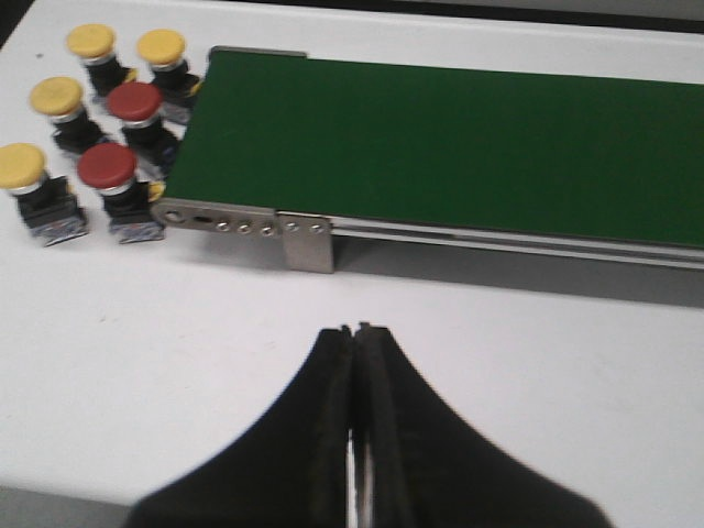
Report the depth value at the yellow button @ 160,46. 42.1 cm
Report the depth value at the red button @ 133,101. 38.6 cm
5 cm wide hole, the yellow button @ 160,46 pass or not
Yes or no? yes
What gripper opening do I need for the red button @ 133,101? 3.7 cm
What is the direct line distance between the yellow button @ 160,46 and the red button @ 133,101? 6.2 cm
